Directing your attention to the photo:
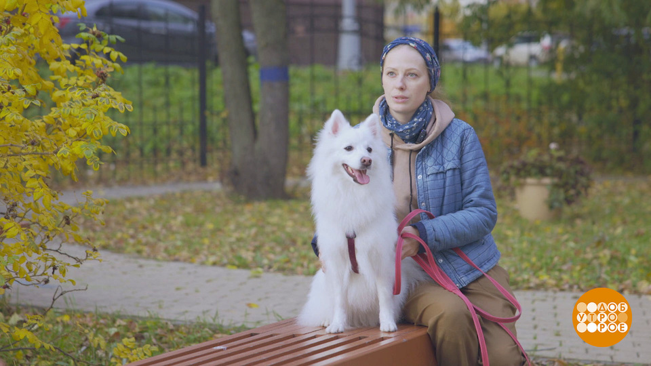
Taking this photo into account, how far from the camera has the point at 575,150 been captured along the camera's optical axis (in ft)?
45.3

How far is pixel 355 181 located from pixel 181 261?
4631mm

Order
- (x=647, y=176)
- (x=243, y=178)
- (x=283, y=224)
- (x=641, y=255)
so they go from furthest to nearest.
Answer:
(x=647, y=176), (x=243, y=178), (x=283, y=224), (x=641, y=255)

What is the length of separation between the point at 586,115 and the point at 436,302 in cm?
1109

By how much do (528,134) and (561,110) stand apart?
33.2 inches

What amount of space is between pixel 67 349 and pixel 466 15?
30.4ft

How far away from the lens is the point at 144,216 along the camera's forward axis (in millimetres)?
9320

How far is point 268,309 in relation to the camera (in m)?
5.55

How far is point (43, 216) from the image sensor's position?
345 cm

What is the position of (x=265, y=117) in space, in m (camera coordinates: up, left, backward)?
(1.00, 0.92, -10.09)

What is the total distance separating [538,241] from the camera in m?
7.83

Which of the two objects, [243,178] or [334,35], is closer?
[243,178]

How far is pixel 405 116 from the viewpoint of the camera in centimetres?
344

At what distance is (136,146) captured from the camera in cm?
1272

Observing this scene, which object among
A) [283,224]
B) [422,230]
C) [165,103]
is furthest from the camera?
[165,103]

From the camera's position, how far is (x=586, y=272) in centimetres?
654

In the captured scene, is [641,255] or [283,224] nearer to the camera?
[641,255]

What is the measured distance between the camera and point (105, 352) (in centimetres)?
421

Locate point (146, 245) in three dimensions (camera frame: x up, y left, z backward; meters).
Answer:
(-0.74, 2.11, -7.82)

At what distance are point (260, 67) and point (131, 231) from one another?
126 inches

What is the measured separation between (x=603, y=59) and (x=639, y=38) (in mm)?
732

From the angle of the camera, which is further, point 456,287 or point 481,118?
point 481,118

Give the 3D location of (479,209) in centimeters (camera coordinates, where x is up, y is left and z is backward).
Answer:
(-14, -78, -334)
